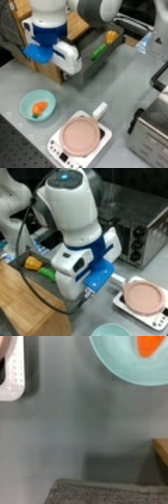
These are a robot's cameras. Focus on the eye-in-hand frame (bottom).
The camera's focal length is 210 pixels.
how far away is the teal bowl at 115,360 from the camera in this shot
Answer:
9.2 in
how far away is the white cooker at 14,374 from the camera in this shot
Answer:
9.1 in
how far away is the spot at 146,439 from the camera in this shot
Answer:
11.0 in
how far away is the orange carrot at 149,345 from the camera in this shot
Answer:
8.9 in
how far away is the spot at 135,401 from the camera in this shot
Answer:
10.4 in
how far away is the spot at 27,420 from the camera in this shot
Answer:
10.7 in
